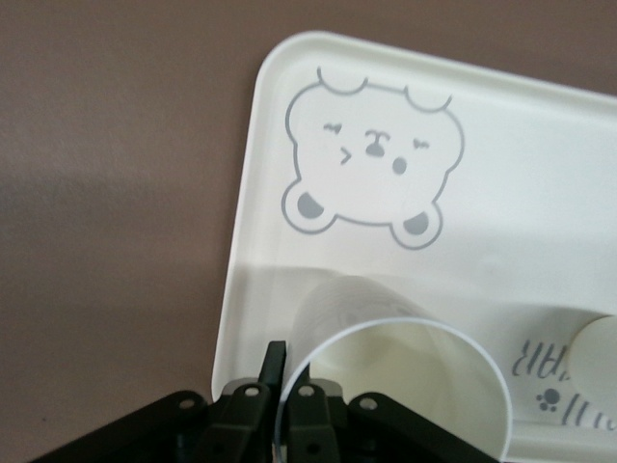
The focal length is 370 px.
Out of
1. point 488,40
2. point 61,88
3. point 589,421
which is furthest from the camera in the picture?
point 589,421

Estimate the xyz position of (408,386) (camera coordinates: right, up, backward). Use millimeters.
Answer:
(48, -74, -183)

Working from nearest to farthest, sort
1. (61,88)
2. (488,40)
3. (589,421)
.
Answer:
(61,88) < (488,40) < (589,421)

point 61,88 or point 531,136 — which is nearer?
point 61,88

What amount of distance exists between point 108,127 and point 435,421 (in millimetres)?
212

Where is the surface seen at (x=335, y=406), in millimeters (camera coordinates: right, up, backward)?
(7, -53, -117)

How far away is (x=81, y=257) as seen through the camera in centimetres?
19.8

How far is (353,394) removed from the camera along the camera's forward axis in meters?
0.200

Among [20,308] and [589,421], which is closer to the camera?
[20,308]

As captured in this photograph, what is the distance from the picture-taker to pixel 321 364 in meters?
0.211

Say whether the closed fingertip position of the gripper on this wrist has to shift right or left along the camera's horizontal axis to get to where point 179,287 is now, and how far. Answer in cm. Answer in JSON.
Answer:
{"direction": "left", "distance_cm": 6.2}

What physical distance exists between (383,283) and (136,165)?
0.492 ft

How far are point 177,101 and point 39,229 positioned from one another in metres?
0.099

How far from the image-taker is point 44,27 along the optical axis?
7.37 inches

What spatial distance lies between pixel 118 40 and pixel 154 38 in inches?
0.73

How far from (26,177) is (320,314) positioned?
168mm

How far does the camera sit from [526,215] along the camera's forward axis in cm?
22.2

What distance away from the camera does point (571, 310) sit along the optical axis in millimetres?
231

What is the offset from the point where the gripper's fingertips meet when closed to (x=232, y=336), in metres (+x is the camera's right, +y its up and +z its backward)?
(-0.032, 0.008, -0.037)

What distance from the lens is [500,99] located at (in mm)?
214

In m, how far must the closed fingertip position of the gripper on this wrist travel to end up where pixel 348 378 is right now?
0.055

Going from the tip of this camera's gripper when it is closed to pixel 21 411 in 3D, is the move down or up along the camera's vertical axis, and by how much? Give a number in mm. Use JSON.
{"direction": "down", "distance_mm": 32}

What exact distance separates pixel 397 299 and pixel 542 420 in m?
0.143

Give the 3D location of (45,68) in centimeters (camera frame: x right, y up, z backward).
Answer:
(-13.5, 8.5, -18.9)

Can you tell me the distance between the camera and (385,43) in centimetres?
20.8

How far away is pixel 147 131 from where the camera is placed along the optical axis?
0.645 ft

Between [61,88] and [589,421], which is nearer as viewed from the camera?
[61,88]
